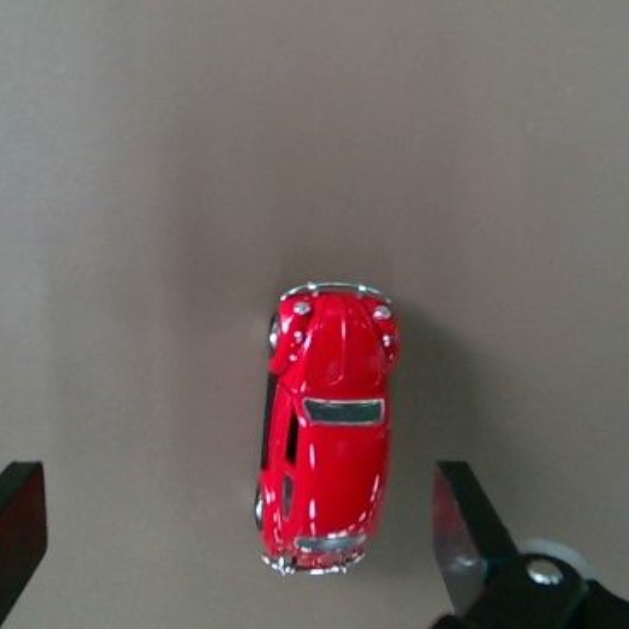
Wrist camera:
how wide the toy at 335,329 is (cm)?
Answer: 4.8 cm wide.
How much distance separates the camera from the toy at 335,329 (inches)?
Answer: About 9.6 in.
